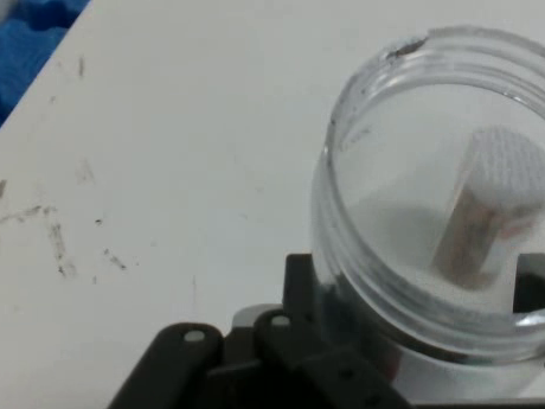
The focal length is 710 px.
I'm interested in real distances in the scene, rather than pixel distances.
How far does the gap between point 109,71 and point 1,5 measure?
235mm

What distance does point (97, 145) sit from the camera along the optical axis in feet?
2.03

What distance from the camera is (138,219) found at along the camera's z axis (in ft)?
1.87

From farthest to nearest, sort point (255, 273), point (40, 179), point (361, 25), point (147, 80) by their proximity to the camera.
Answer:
point (361, 25) > point (147, 80) > point (40, 179) > point (255, 273)

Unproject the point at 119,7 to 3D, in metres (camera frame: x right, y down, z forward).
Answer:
(-0.153, -0.197, 0.729)

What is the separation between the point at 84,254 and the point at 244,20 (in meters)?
0.30

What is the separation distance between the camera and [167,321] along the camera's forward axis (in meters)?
0.52

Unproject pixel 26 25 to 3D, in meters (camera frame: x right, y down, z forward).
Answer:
(-0.261, -0.191, 0.783)

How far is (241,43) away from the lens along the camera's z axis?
700 millimetres

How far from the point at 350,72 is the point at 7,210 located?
0.32 metres

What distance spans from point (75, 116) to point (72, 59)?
74mm

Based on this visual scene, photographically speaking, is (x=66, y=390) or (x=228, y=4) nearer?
(x=66, y=390)

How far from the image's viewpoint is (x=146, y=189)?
1.934 feet

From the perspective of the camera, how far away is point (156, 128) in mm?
630

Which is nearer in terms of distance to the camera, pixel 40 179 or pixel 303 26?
pixel 40 179

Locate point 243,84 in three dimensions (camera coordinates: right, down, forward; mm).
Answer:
(-27, -111, 664)

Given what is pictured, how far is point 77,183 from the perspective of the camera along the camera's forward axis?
0.59 metres

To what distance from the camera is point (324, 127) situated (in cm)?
63.4

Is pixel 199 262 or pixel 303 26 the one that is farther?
pixel 303 26

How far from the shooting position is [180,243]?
55.8 cm

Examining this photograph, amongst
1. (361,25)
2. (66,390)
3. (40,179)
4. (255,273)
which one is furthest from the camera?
(361,25)

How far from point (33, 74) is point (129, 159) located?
198mm

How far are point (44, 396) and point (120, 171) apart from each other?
196 millimetres
